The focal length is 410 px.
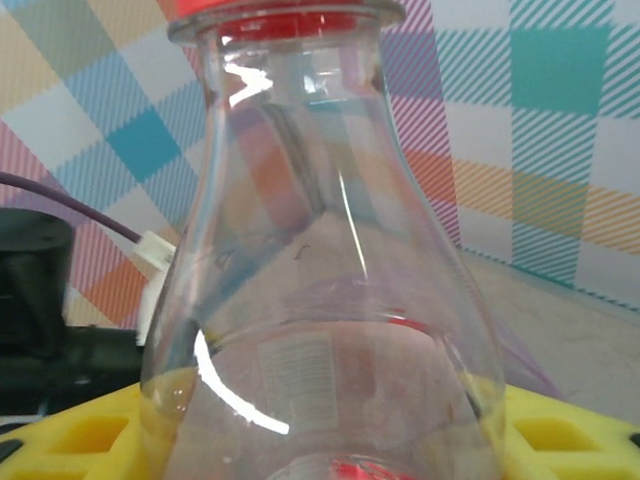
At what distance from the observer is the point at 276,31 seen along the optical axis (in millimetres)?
70

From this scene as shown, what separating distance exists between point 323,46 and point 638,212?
0.50 m

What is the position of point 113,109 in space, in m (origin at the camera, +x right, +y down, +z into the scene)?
(-0.297, -0.188, 0.585)

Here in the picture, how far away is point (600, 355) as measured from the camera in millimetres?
486

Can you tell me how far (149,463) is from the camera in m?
0.06

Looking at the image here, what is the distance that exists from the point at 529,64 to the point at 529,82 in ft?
0.06

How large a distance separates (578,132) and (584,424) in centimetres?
45.1

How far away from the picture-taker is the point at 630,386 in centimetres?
45.4

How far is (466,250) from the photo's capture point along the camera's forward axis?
67.4cm

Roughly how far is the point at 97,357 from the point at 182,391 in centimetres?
23.1

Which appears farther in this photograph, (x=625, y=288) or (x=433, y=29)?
(x=625, y=288)

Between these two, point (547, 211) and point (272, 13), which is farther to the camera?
point (547, 211)

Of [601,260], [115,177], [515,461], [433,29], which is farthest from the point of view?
[115,177]

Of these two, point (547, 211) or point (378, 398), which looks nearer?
point (378, 398)

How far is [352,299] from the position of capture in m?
0.07

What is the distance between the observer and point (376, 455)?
6.1 cm

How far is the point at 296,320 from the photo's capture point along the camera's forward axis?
0.223 feet

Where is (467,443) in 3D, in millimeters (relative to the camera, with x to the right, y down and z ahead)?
(23, 32, 63)

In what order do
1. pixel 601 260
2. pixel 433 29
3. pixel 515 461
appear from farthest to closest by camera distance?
1. pixel 601 260
2. pixel 433 29
3. pixel 515 461

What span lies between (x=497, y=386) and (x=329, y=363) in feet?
0.10

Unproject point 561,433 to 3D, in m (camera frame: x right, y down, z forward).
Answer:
(0.041, 0.033, 0.070)

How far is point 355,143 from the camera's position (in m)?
0.08
